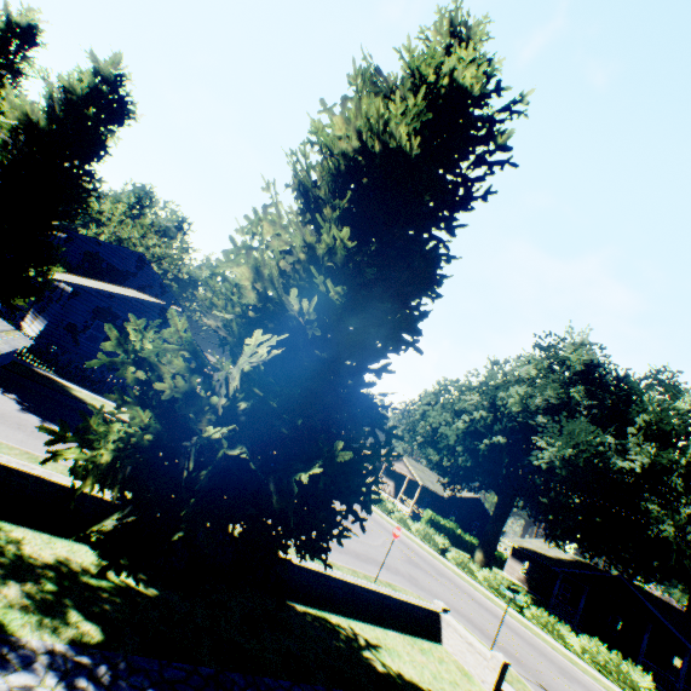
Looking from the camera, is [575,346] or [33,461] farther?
[575,346]

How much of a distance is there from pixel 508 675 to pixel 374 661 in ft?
23.9

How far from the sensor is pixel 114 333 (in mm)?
7532

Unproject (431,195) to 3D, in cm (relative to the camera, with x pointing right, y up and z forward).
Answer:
(189, 333, 851)

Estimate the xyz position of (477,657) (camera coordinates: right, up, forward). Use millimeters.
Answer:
(4173, -9885, 12631)

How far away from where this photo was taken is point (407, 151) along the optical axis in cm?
833

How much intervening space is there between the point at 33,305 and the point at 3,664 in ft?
92.0

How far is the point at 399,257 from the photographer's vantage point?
8.72 m

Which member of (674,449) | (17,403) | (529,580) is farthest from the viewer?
(529,580)

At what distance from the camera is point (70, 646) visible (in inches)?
217

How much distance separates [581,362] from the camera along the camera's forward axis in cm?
3329

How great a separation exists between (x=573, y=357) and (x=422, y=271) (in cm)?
3083

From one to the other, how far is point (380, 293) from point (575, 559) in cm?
5106

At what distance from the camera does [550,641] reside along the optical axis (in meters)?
23.2

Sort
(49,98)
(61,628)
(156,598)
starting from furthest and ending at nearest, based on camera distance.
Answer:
(49,98) → (156,598) → (61,628)

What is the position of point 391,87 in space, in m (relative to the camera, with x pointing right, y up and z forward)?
(1.15, 6.49, 9.59)

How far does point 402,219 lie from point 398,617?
41.8 feet

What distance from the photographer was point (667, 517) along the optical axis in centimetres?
4412

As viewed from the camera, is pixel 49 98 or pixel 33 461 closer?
pixel 33 461

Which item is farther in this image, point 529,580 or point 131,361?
point 529,580

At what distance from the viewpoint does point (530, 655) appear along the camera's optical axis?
18.4 m

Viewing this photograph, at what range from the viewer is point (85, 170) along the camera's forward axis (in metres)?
20.4

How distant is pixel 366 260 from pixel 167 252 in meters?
61.1
